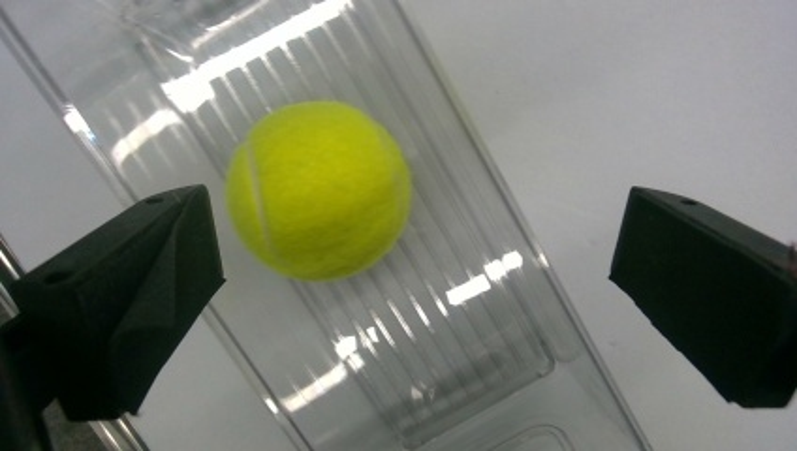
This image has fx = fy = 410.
(1) Edge to edge, how wide is the ball in inches? Return JSON.
Solution: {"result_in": 2.4}
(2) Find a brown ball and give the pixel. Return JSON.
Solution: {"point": null}
